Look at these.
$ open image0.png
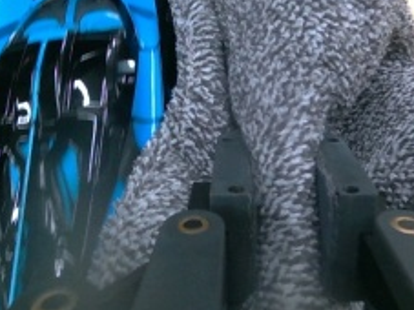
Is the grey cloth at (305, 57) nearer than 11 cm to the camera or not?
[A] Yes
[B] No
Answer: A
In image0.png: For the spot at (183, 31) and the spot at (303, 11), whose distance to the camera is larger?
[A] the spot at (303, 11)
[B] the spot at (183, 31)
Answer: B
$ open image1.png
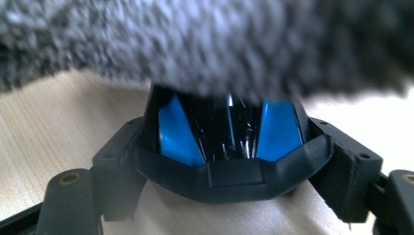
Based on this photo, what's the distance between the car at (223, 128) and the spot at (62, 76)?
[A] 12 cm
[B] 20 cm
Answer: A
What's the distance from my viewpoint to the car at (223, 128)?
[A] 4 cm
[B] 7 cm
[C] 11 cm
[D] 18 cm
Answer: B
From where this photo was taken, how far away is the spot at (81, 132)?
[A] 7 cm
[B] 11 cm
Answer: B
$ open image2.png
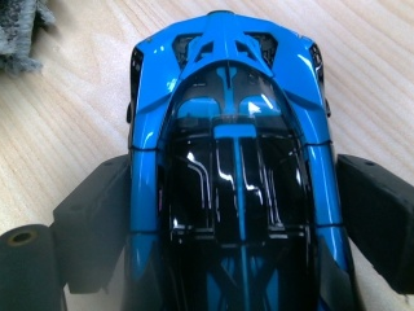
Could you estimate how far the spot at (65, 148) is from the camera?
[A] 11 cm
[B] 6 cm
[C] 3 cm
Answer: A
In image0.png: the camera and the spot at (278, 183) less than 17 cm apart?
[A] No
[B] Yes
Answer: B
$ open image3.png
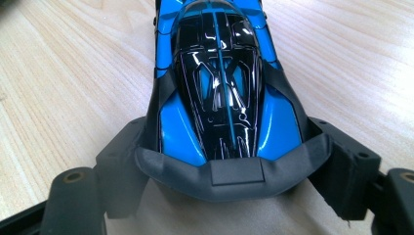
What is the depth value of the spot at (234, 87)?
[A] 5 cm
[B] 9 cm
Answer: B
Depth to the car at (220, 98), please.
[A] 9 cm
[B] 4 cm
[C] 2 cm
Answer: A
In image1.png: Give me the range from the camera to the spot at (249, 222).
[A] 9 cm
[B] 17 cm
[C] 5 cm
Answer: A
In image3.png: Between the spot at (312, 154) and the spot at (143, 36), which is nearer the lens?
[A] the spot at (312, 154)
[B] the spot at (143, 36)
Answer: A
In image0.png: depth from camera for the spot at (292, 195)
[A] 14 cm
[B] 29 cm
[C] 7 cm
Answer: C
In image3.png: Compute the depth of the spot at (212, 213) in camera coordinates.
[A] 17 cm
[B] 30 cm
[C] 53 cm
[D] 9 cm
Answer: D
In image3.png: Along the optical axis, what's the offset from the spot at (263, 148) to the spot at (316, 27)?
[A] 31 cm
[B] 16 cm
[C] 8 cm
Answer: C
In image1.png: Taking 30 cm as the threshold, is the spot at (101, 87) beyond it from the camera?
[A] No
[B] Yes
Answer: A
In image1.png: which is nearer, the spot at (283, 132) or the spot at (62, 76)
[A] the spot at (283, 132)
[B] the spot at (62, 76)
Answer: A
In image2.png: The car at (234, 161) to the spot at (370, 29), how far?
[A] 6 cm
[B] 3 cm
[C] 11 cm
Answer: C
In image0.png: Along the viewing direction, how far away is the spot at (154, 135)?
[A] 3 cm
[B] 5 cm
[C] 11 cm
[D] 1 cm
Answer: C
